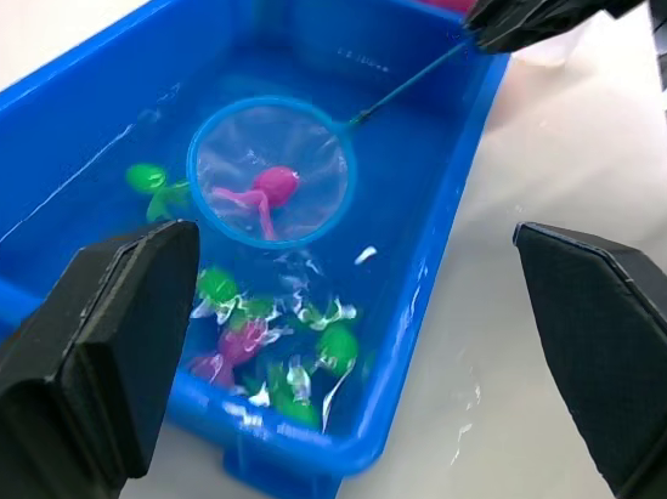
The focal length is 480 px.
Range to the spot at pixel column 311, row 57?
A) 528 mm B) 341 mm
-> B) 341 mm
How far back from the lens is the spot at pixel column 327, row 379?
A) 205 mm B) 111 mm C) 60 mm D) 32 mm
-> A) 205 mm
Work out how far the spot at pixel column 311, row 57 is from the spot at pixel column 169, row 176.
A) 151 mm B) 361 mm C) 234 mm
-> A) 151 mm
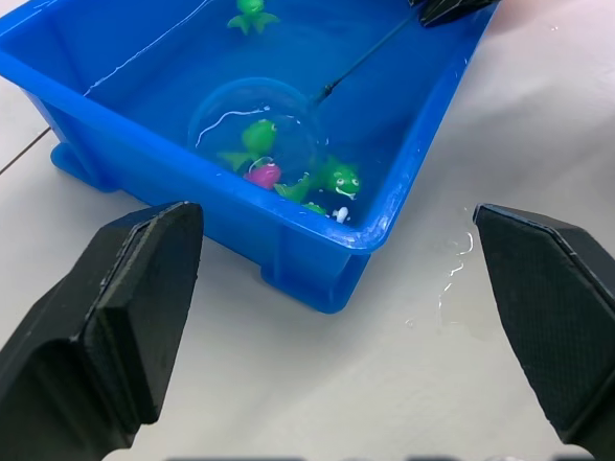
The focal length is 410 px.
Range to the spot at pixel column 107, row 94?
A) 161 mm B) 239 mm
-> B) 239 mm
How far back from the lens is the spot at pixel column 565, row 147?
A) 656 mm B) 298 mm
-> B) 298 mm
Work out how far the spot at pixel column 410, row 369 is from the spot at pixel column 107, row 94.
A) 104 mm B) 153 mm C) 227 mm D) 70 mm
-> C) 227 mm
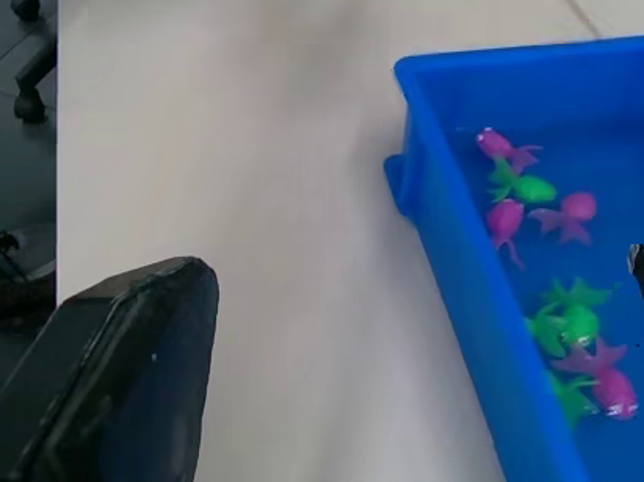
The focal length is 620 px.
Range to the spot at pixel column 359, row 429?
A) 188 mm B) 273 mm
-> B) 273 mm
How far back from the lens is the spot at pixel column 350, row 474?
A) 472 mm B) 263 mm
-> B) 263 mm
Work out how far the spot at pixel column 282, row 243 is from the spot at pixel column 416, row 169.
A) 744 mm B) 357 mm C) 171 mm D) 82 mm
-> D) 82 mm
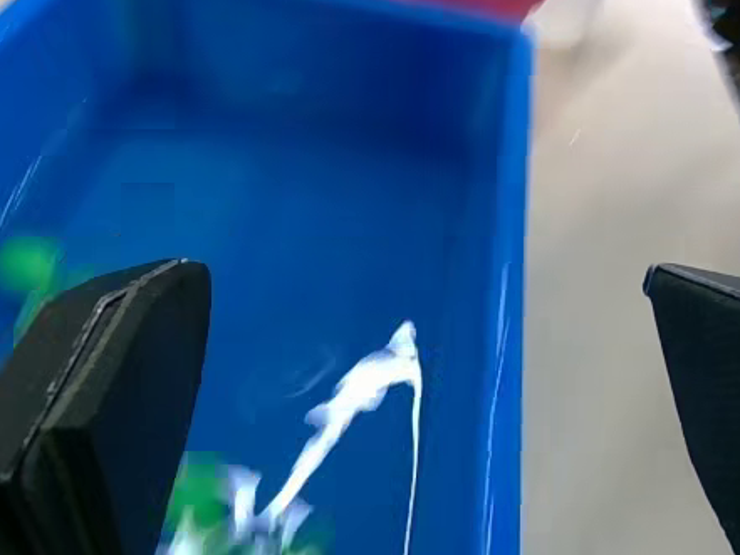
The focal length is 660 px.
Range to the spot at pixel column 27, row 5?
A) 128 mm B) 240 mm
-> B) 240 mm
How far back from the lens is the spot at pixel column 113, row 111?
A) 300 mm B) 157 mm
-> A) 300 mm
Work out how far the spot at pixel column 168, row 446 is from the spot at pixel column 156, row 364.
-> 12 mm
